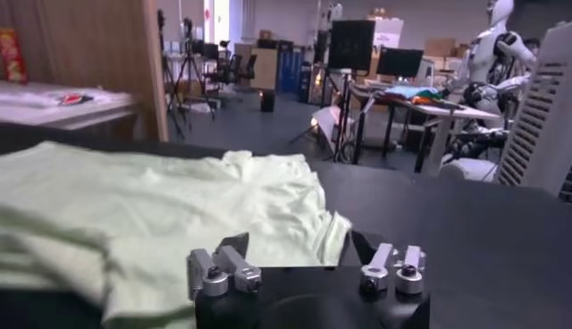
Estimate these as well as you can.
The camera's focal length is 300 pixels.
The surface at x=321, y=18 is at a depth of 664.4 centimeters.
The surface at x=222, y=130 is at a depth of 379.3 centimeters.
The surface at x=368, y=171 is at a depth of 56.8 centimeters.
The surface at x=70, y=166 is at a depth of 47.1 centimeters.
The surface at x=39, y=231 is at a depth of 30.5 centimeters.
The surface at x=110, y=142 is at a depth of 60.2 centimeters.
